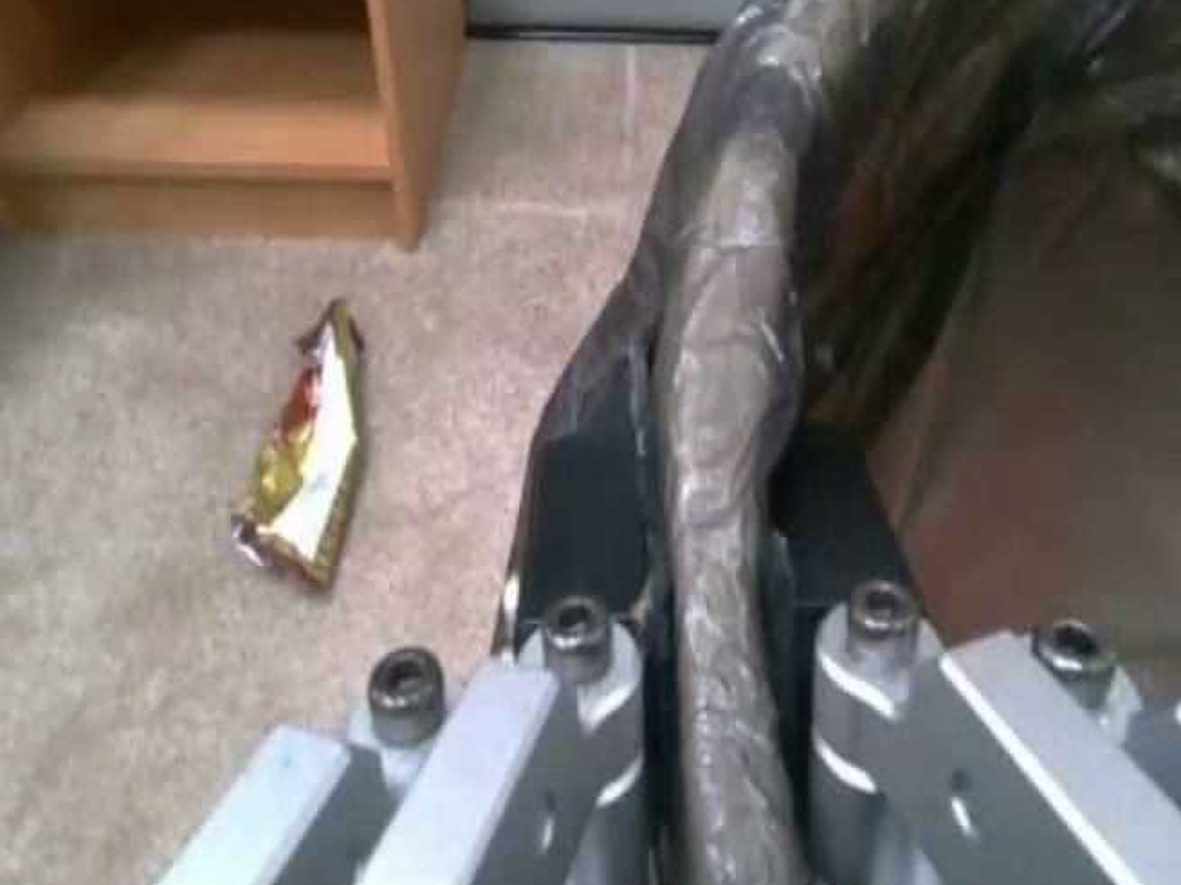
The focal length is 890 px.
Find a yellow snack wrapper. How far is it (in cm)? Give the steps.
Pixel: (309, 451)
Edge pixels: (280, 565), (354, 322)
Apparent size = sqrt((354 - 280)^2 + (565 - 322)^2) = 254 px
Physical size ≈ 18.8 cm
Distance from the camera = focal length * physical size / apparent size = 890 * 18.8 / 254 = 65.9 cm
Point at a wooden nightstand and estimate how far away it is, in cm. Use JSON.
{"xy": [192, 2], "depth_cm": 98.2}
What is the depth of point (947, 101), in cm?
17.3
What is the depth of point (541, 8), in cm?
106.3
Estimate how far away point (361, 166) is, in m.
0.811
